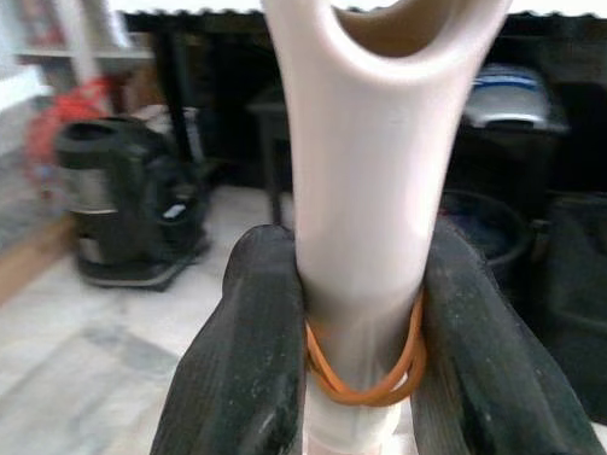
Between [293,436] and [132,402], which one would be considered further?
[132,402]

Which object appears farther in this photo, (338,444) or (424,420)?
(338,444)

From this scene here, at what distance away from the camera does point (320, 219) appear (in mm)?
69

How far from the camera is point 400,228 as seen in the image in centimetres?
6.7

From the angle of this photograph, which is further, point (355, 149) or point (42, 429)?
point (42, 429)

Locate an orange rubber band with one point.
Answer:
[365,395]

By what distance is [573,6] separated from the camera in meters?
0.895

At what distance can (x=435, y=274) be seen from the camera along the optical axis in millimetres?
73

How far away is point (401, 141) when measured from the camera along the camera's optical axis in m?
0.060

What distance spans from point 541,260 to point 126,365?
89.3 cm

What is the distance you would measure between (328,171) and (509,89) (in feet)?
3.419

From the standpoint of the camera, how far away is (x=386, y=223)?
67mm

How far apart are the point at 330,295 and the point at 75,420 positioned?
3.484ft

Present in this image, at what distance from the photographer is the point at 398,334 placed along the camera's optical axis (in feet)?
0.252

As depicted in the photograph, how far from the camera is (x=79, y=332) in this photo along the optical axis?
3.810ft

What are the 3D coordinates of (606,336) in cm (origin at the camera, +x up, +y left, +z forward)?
(-18.1, -50.6, 80.9)

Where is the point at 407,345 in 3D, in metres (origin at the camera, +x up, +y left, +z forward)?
(-0.017, -0.015, 0.073)

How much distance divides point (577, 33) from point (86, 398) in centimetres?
119.9
